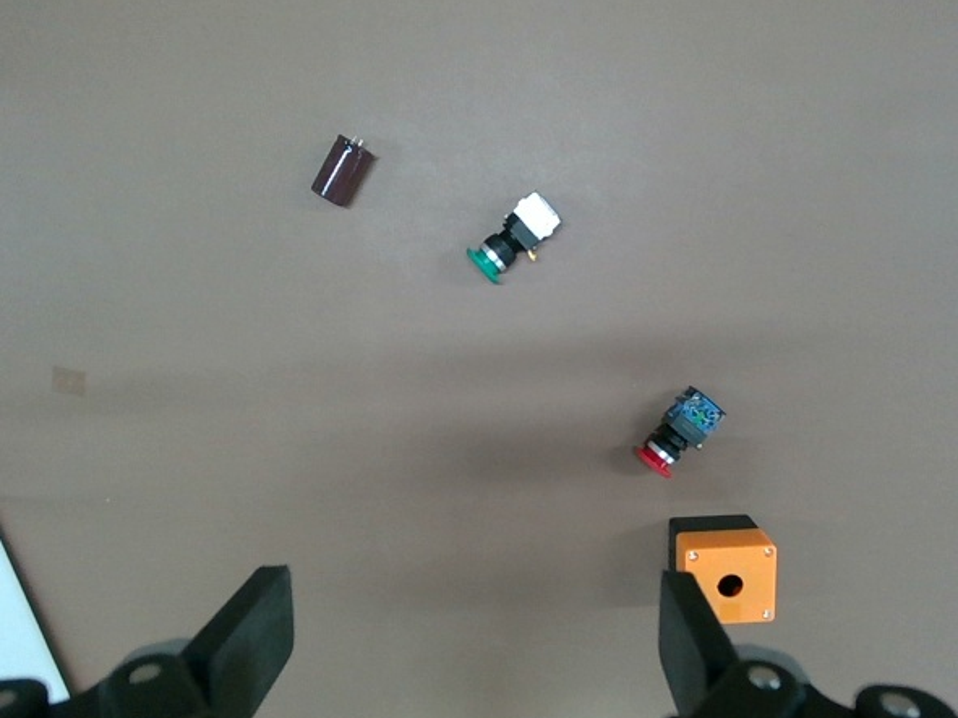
The side-to-side move that centers the gripper on the orange box near <725, 569> is 7.3 inches right.
Only counting the approach direction, the orange box near <725, 569> is forward of the fingertip plane by 13.7 inches.
